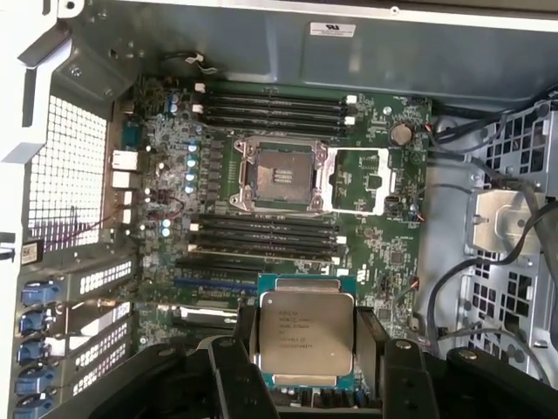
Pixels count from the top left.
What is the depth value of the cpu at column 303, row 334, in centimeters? 15.7 cm
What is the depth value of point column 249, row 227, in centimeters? 34.6 cm
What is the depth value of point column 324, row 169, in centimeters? 33.8 cm
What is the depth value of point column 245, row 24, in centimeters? 22.5 cm
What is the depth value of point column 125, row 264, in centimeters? 33.0 cm
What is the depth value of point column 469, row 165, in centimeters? 36.1 cm
